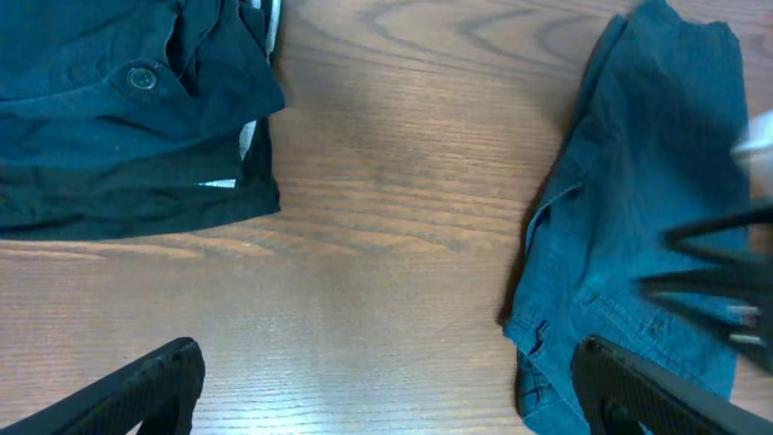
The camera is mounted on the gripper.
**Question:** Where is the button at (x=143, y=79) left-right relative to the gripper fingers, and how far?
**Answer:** 164 mm left

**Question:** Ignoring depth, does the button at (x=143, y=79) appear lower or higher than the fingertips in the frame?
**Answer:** higher

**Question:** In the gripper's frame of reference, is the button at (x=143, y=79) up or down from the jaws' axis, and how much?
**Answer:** 41 mm up

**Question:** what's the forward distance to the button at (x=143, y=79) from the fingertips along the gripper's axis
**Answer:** 203 mm

